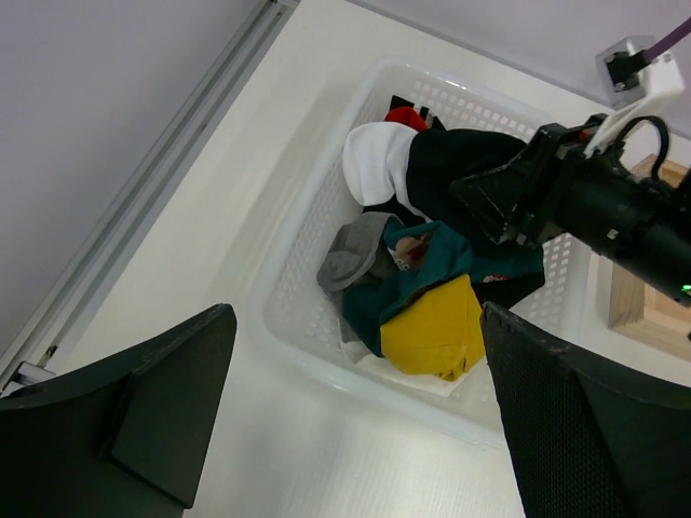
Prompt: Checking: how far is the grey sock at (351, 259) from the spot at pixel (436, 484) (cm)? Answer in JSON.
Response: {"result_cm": 22.4}

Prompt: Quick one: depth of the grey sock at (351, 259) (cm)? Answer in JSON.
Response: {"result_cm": 40.6}

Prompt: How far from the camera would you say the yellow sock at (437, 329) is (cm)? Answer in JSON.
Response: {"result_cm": 36.9}

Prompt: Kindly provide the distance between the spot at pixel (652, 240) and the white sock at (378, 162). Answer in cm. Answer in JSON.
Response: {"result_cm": 24.4}

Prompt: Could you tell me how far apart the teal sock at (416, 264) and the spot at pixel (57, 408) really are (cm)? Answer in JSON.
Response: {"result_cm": 33.3}

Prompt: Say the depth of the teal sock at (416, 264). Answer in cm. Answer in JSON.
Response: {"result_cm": 38.1}

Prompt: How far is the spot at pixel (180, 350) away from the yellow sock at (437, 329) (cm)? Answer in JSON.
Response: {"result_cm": 29.0}

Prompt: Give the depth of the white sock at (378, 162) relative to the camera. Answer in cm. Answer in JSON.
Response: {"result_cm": 42.5}

